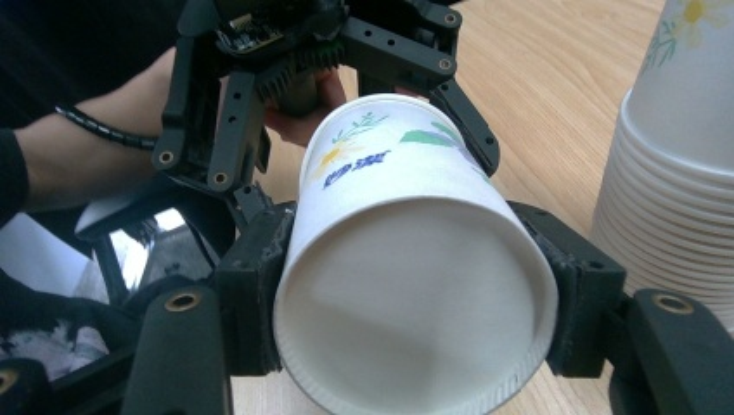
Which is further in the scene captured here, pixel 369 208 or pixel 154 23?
pixel 154 23

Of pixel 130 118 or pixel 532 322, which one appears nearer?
pixel 532 322

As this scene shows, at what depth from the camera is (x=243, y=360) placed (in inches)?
2.84

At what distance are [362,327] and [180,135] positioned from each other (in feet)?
0.332

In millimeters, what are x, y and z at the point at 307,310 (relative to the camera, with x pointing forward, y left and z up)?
(70, 11, -19)

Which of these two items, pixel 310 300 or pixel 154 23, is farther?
pixel 154 23

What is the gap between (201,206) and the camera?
44.0 centimetres

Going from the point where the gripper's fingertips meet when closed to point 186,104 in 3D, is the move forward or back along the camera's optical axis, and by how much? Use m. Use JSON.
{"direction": "forward", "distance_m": 0.022}

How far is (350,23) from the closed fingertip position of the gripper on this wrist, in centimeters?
9.5

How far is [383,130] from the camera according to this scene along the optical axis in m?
0.089

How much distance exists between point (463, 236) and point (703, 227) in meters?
0.114

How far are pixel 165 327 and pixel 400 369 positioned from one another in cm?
4.3

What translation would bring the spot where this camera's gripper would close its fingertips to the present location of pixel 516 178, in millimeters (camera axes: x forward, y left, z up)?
(155, -98, 27)

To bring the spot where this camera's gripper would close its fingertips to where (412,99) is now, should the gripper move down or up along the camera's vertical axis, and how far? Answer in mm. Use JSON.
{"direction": "up", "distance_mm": 40}

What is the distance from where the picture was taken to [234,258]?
0.073 metres

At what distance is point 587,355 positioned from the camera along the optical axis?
74 mm

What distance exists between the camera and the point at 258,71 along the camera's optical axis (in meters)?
0.149

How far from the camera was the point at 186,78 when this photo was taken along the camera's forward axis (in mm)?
138

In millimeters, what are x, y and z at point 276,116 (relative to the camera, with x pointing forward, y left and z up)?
(200, 48, 48)

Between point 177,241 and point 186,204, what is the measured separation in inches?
36.99

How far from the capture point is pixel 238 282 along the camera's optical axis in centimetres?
6.9

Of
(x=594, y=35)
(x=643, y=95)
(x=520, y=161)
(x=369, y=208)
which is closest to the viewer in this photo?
(x=369, y=208)

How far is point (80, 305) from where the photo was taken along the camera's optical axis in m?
0.304

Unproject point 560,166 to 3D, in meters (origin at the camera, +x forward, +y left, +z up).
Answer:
(0.264, -0.137, 0.028)

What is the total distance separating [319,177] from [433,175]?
0.089 ft

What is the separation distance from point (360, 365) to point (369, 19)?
0.147 m

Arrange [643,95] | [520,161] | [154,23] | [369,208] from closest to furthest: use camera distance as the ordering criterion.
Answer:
1. [369,208]
2. [643,95]
3. [520,161]
4. [154,23]
